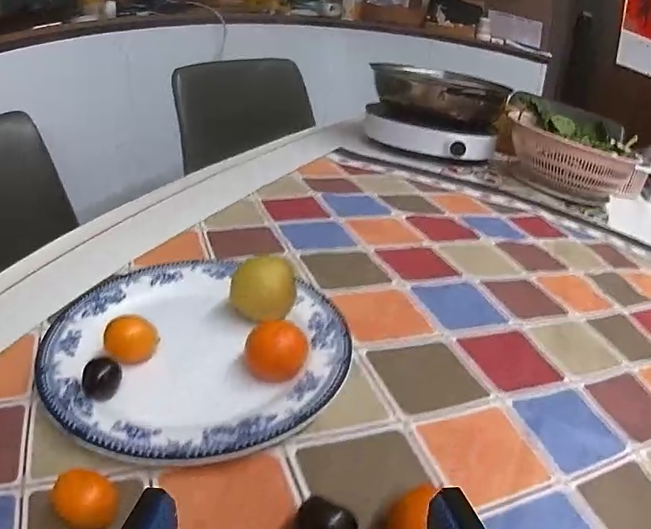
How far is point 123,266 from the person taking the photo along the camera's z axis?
426 mm

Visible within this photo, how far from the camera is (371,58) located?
1.927 meters

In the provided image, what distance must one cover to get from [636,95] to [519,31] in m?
0.643

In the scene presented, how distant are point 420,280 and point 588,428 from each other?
0.202 meters

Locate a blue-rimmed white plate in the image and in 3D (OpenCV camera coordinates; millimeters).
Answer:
(153, 438), at (-94, 92, 240)

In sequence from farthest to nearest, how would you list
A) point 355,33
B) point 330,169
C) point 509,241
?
point 355,33, point 330,169, point 509,241

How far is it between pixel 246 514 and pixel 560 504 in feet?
0.582

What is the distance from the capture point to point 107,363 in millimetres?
272

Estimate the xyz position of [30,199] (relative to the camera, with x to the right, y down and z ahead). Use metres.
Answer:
(-0.514, -0.139, 0.748)

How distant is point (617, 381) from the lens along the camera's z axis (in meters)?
0.336

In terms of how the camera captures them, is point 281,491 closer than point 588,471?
Yes

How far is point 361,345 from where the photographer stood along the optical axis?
34.6 cm

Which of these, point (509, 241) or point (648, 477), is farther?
point (509, 241)

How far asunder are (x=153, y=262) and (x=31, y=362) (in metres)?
0.159

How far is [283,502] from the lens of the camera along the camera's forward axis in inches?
8.83

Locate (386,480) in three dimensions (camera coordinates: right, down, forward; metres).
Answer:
(0.034, 0.115, 0.242)

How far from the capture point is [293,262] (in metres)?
0.449

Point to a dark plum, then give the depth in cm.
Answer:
(326, 523), 19.3 cm

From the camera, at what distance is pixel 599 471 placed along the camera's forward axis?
9.99 inches
